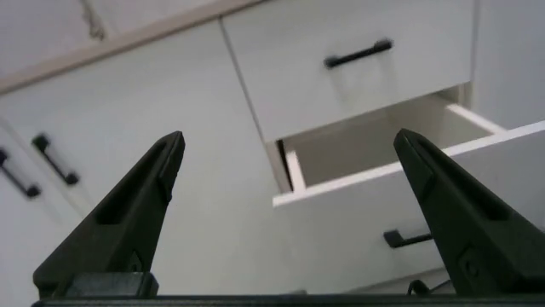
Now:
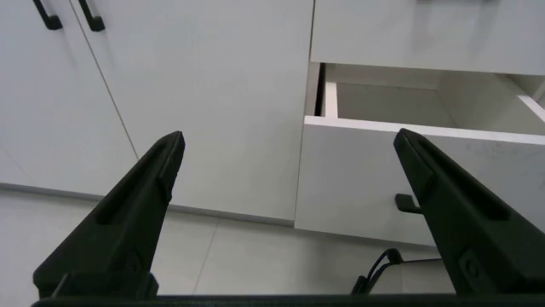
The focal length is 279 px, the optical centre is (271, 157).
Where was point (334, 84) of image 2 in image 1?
[293, 153]
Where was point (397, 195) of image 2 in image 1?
[384, 234]
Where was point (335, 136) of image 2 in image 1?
[304, 205]
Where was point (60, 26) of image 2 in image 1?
[40, 191]
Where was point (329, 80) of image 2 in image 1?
[288, 152]
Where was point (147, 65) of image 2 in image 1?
hidden
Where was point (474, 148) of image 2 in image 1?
hidden
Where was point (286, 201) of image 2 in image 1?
[296, 271]
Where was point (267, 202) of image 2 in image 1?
[278, 279]
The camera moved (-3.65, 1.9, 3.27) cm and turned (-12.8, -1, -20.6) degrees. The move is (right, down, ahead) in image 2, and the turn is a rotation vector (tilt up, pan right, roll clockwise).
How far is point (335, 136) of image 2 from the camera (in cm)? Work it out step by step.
Match in image 1: (304, 205)
Lens distortion: small
Without the rotation = (304, 205) rotated by (12.8, 1, 20.6) degrees = (301, 153)
Parallax in x = 301 - 335 = -34 px
Pixels from centre = 301 - 271 = 30 px
Depth = (focal length * move right - pixels from centre * move ahead) / parallax = (279 * (-3.65) - 30 * 3.27) / (-34) = (-1018.35 - 98.1) / (-34) = -1116.45 / (-34) = 32.8 cm
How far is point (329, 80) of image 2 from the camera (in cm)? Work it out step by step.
Match in image 1: (288, 152)
Lens distortion: small
Without the rotation = (288, 152) rotated by (12.8, 1, 20.6) degrees = (305, 97)
Parallax in x = 305 - 329 = -24 px
Pixels from centre = 305 - 271 = 34 px
Depth = (focal length * move right - pixels from centre * move ahead) / parallax = (279 * (-3.65) - 34 * 3.27) / (-24) = (-1018.35 - 111.18) / (-24) = -1129.53 / (-24) = 47.1 cm
